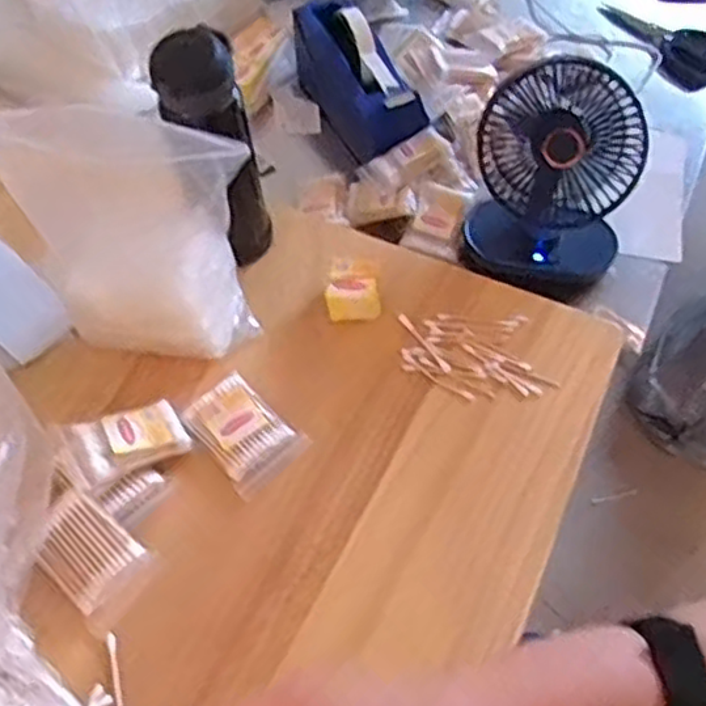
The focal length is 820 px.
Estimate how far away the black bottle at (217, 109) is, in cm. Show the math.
Edge pixels: (184, 27), (240, 267)
Physical span ~ 20.1 cm
Apparent span = sqrt((240 - 184)**2 + (267 - 27)**2) = 246 px
Depth = focal length * physical span / apparent span = 820 * 20.1 / 246 = 67.0 cm
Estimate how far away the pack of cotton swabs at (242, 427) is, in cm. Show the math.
Edge pixels: (204, 392), (276, 472)
Physical span ~ 8.4 cm
Apparent span = sqrt((276 - 204)**2 + (472 - 392)**2) = 108 px
Depth = focal length * physical span / apparent span = 820 * 8.4 / 108 = 63.8 cm
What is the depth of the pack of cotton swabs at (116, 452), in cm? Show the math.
Edge pixels: (57, 469), (178, 415)
Physical span ~ 9.9 cm
Apparent span = sqrt((178 - 57)**2 + (469 - 415)**2) = 133 px
Depth = focal length * physical span / apparent span = 820 * 9.9 / 133 = 61.0 cm
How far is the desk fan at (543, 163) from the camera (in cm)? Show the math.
Edge pixels: (589, 58), (515, 286)
Physical span ~ 22.5 cm
Apparent span = sqrt((589 - 515)**2 + (286 - 58)**2) = 240 px
Depth = focal length * physical span / apparent span = 820 * 22.5 / 240 = 76.9 cm
